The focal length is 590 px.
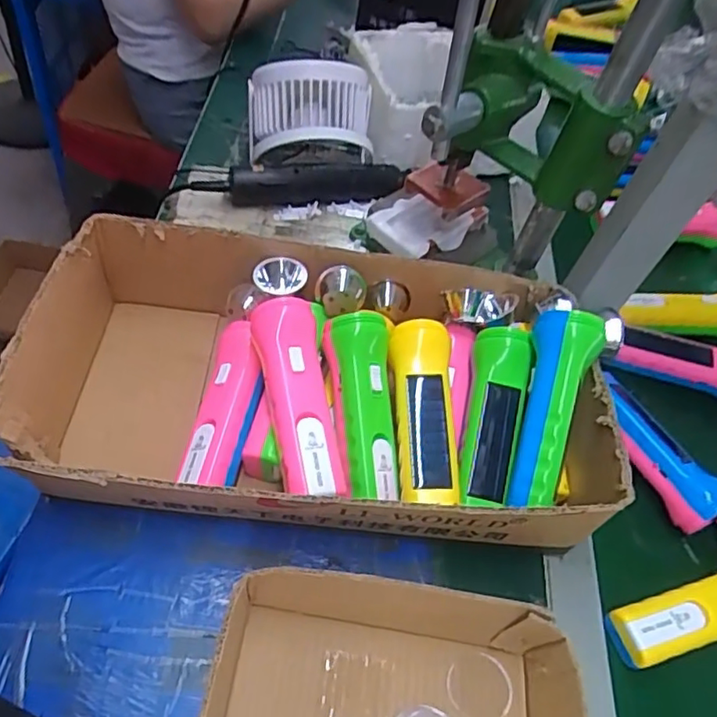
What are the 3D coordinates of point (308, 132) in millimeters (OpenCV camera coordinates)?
(-53, -227, 631)

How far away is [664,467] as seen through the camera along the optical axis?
0.511 m

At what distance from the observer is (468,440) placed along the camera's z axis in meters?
0.469

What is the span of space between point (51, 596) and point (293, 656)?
0.575ft

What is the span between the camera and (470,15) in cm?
46.5

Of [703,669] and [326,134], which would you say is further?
[703,669]

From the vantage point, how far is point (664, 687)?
2.867 feet

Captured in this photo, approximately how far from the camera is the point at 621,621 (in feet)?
1.406

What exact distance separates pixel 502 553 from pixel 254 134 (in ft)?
1.720

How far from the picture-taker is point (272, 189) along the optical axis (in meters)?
0.659

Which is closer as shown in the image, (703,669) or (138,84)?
(703,669)

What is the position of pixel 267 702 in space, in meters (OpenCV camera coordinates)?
(-0.059, 0.222, 0.357)

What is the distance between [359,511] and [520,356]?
7.27 inches

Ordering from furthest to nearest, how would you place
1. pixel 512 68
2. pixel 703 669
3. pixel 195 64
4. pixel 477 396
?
pixel 195 64 > pixel 703 669 > pixel 512 68 > pixel 477 396

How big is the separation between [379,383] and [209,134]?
0.479 metres

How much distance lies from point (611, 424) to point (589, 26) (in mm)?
954

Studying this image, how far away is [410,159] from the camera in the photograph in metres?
0.721

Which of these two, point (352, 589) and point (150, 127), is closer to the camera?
point (352, 589)

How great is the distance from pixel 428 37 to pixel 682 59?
404mm

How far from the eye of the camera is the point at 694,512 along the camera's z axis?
0.483 m

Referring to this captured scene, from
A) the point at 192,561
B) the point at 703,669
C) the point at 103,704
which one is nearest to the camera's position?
the point at 103,704

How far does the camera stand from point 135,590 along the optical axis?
1.304ft

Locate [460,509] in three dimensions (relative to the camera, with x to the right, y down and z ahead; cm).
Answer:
(6.5, 9.9, 38.3)
